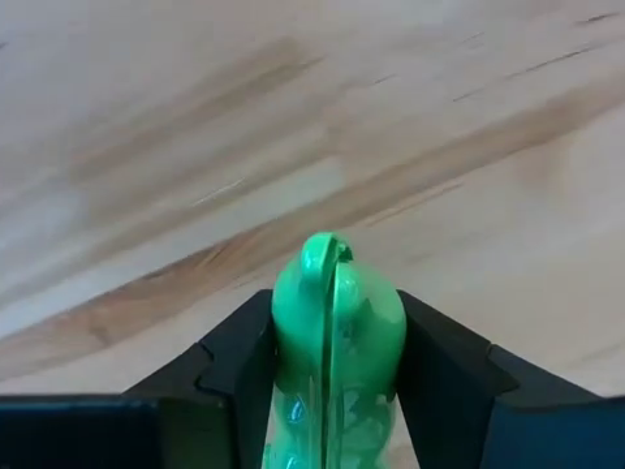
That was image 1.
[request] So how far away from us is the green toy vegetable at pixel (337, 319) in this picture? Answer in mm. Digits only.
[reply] 79
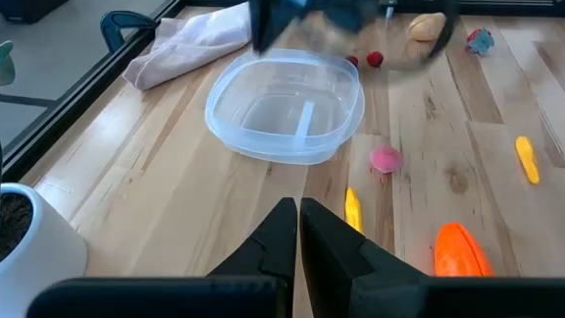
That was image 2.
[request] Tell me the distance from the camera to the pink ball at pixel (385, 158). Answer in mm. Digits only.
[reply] 346
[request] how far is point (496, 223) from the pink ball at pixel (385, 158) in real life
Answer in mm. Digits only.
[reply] 117
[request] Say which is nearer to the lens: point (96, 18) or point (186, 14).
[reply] point (186, 14)
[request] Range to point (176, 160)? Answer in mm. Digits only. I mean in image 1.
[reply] 108
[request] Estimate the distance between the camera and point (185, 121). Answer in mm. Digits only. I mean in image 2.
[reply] 408
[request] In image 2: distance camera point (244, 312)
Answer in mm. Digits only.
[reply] 36
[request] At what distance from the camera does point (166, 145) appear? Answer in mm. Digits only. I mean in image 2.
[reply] 378
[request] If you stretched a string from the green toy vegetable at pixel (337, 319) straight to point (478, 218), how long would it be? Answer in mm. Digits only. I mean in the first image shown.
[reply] 64
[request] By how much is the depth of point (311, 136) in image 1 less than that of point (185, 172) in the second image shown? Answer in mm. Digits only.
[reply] 240
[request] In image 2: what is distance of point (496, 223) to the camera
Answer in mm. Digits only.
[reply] 294
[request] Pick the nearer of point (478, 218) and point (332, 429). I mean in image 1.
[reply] point (332, 429)
